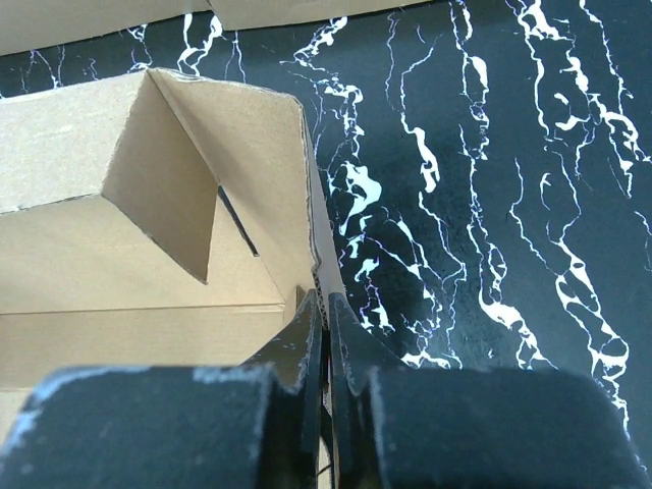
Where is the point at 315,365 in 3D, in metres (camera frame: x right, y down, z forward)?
(-0.003, 0.024, 0.083)

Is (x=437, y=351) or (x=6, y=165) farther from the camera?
(x=437, y=351)

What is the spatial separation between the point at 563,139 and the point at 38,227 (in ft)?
1.160

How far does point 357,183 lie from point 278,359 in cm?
24.3

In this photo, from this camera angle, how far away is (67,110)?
5.37 inches

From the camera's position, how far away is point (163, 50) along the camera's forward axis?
348 mm

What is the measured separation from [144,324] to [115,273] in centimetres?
5.9

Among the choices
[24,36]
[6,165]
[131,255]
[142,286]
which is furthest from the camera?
[24,36]

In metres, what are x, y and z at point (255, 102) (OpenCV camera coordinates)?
(-0.026, -0.051, 0.139)

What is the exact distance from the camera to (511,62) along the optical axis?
1.012ft

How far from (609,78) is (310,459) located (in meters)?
0.357

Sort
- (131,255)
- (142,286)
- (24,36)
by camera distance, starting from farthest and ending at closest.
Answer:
1. (24,36)
2. (142,286)
3. (131,255)

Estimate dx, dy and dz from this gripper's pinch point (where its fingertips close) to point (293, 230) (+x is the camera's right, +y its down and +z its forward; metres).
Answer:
(-0.017, -0.029, 0.054)

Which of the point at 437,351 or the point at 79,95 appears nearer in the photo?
the point at 79,95

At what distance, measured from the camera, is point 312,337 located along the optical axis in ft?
0.321

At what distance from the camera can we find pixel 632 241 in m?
0.283

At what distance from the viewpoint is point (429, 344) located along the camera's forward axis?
0.293 meters

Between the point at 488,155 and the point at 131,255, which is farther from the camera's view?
the point at 488,155

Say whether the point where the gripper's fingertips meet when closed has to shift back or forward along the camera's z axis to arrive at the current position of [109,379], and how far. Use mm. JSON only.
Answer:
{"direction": "back", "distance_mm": 115}

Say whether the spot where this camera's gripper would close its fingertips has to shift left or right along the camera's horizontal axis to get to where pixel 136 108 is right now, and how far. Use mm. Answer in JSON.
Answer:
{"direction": "left", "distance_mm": 63}

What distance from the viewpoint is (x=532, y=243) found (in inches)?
11.49

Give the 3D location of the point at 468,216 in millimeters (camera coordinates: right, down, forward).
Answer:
(104, -24, 300)

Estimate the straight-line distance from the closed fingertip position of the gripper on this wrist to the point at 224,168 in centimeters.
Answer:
7.4

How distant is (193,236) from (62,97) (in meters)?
0.067

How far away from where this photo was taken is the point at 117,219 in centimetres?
20.8

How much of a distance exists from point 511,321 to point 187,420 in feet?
0.969

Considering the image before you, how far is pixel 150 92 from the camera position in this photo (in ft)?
0.455
